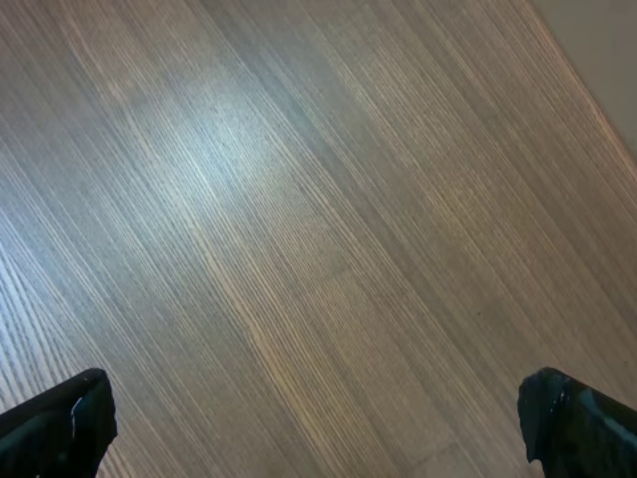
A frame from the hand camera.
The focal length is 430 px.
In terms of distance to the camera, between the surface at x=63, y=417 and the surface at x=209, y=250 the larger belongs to the surface at x=209, y=250.
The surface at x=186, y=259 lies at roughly 34.2cm from the camera.
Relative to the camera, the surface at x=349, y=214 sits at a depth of 36.0cm.
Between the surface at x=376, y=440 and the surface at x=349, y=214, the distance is 18.2cm.
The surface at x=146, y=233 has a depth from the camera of 34.1cm.
